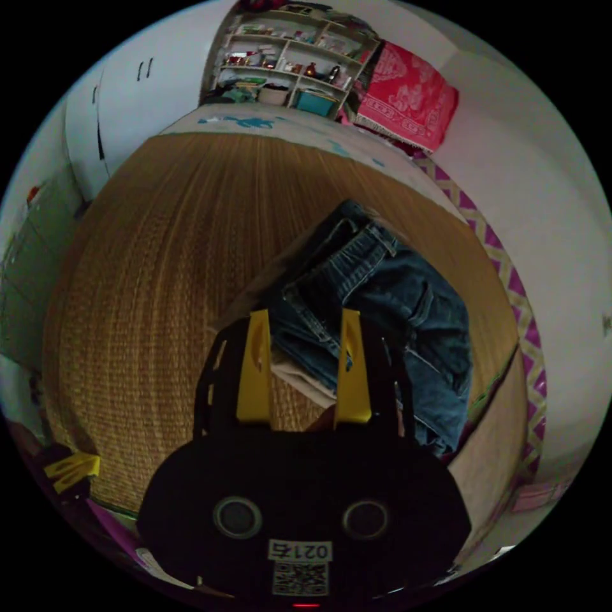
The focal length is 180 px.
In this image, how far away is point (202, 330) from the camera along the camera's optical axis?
163 mm

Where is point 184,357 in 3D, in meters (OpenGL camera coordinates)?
(-0.118, -0.047, -0.148)

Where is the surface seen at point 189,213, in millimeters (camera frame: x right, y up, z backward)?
(-170, 140, -209)

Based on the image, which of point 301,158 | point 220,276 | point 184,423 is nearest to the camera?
point 184,423

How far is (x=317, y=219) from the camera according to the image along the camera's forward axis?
0.288 metres

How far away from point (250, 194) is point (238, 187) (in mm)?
28

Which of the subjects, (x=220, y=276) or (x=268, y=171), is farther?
(x=268, y=171)

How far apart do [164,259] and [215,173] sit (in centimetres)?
21.3

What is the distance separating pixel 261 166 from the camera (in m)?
0.311

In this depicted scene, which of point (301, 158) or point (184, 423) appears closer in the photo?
point (184, 423)

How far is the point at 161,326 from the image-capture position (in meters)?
0.150

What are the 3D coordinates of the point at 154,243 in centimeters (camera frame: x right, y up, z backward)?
(-19.6, 8.5, -17.5)

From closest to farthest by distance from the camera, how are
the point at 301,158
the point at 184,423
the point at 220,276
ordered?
the point at 184,423 < the point at 220,276 < the point at 301,158

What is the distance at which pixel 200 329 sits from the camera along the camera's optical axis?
16.3 centimetres

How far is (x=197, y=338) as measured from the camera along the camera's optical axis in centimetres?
15.9

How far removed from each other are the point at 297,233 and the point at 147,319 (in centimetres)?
22.5

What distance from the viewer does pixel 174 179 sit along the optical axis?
22.6 cm

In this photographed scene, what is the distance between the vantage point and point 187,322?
16.0cm

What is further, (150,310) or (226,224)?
(226,224)

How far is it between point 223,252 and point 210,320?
89 mm

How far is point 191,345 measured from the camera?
15.5cm

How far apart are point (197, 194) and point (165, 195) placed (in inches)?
2.38

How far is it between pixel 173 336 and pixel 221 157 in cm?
38.8
